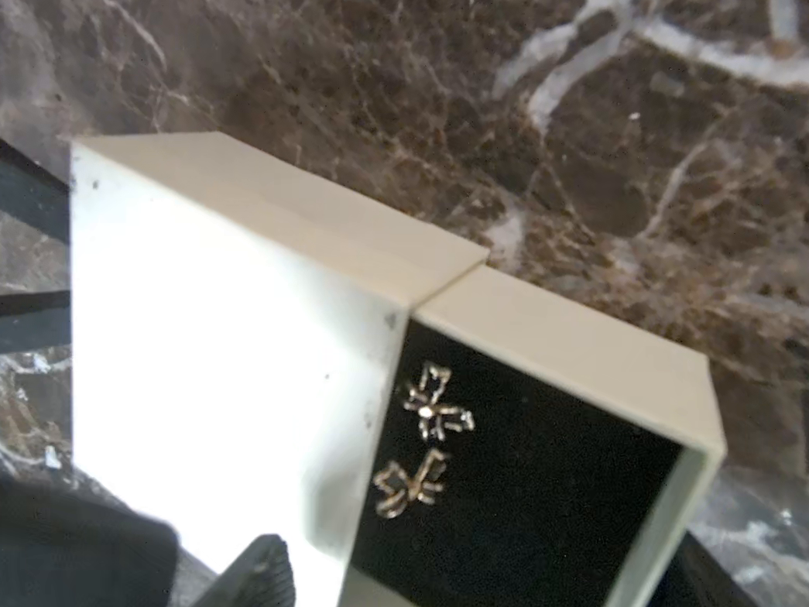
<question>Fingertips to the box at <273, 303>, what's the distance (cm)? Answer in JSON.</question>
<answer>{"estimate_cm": 5.7}</answer>
